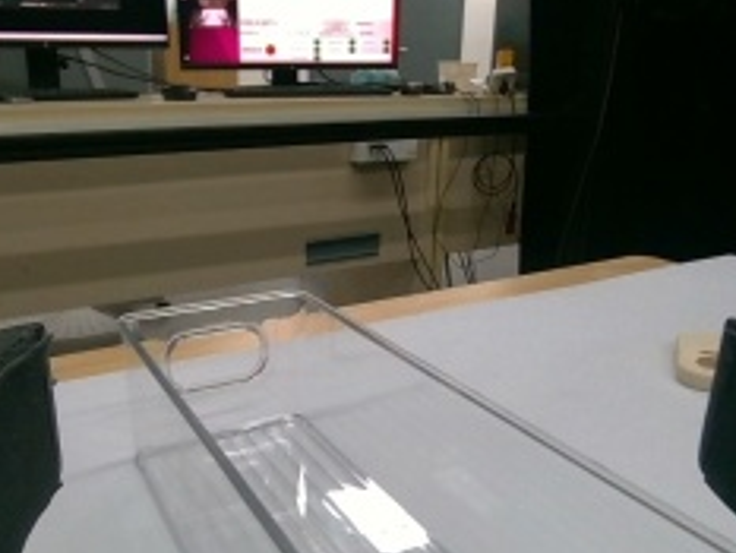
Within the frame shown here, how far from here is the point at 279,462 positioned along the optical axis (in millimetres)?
326

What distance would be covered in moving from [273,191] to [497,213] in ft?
2.33

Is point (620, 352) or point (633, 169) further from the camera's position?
point (633, 169)

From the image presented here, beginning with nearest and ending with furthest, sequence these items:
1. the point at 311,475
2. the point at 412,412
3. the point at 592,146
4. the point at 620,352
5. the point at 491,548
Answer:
the point at 491,548 → the point at 412,412 → the point at 311,475 → the point at 620,352 → the point at 592,146

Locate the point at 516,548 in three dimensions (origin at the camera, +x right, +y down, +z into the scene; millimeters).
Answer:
(51, 94, 238)

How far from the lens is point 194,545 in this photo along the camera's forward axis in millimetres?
249

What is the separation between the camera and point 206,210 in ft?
5.06

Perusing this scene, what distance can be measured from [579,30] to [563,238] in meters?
0.47

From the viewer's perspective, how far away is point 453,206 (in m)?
1.92

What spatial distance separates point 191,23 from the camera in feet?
5.87

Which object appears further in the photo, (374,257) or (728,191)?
(374,257)

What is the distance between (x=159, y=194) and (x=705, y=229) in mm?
1255

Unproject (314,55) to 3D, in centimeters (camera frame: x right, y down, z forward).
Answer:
(-15.5, -61.7, 193.4)

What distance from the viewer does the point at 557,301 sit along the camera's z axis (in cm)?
58.7

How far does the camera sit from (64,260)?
140.6 centimetres

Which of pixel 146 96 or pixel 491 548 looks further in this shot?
pixel 146 96

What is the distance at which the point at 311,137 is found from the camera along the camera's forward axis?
126.4cm

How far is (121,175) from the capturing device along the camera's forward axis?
1.41m

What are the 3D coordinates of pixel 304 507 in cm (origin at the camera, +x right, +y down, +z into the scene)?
(-2.8, 10.1, 29.5)

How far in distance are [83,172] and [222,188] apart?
30.7cm

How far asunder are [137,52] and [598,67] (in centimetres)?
124.9

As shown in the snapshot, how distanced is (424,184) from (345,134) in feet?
1.87

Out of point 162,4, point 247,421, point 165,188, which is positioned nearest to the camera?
point 247,421
